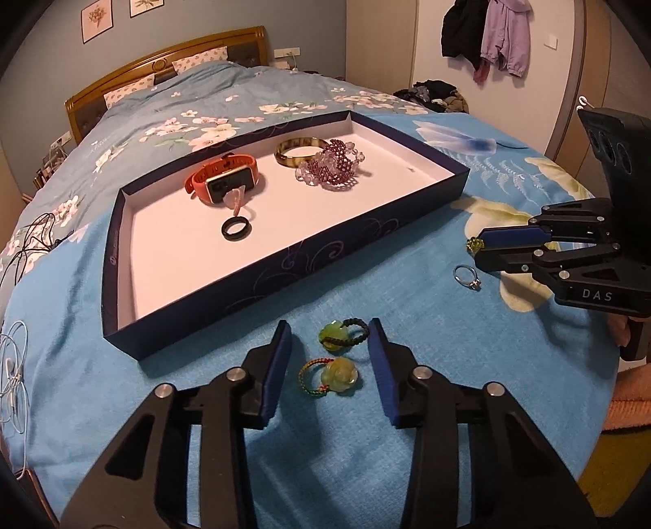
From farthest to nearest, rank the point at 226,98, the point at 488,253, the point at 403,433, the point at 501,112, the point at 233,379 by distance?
the point at 501,112 > the point at 226,98 > the point at 488,253 > the point at 403,433 > the point at 233,379

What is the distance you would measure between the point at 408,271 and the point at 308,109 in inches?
27.31

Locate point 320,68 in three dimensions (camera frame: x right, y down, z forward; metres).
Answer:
(-0.076, -1.939, 1.949)

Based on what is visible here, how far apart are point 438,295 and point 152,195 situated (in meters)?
0.28

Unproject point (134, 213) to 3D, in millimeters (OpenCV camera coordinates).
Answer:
(-204, -51, 201)

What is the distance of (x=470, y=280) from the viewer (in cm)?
15.2

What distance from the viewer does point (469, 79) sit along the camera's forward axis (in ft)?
3.69

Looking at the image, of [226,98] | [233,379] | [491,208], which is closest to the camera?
[233,379]

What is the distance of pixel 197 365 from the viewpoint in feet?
0.37

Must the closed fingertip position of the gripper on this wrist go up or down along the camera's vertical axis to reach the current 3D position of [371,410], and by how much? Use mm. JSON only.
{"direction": "down", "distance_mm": 35}

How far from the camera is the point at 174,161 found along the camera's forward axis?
8.30 inches

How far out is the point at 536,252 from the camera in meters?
0.12

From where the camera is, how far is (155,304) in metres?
0.14

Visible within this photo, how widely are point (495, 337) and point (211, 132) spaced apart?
23.21 inches

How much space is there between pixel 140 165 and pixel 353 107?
24.05 inches

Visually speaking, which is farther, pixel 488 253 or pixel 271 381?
pixel 488 253

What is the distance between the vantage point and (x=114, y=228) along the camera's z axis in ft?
0.50

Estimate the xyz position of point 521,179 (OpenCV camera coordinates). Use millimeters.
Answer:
(262, -113, 253)

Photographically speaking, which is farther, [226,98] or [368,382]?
[226,98]

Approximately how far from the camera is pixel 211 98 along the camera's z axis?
869mm

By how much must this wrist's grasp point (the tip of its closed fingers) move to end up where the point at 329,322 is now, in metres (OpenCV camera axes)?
(0.001, -0.002, 0.004)

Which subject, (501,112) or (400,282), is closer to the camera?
(400,282)

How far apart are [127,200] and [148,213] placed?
3.4 cm

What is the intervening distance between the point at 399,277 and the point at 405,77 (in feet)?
7.04

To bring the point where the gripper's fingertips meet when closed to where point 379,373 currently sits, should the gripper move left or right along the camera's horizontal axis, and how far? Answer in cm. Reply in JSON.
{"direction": "right", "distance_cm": 2.1}

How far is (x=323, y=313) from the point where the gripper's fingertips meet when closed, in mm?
10

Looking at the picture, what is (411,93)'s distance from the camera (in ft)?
4.47
